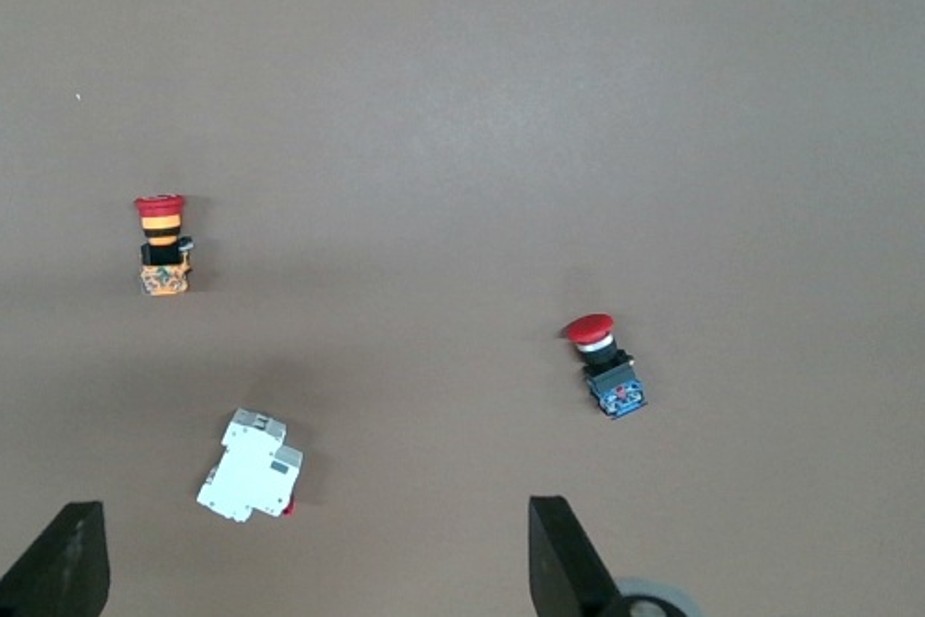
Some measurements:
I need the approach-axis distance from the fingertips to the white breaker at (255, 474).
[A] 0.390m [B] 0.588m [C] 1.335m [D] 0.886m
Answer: [A] 0.390m
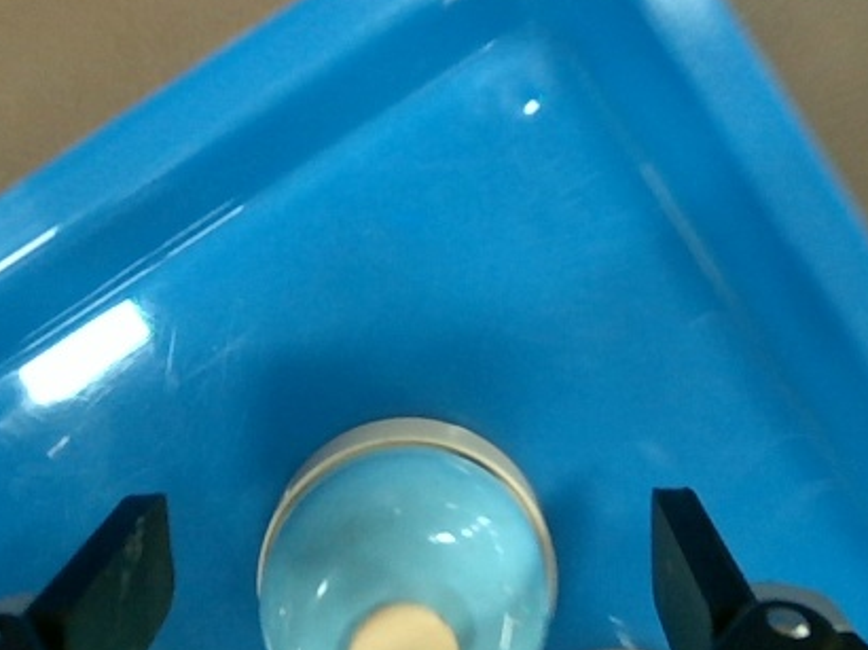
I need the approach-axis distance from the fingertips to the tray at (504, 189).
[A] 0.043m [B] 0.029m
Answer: [B] 0.029m
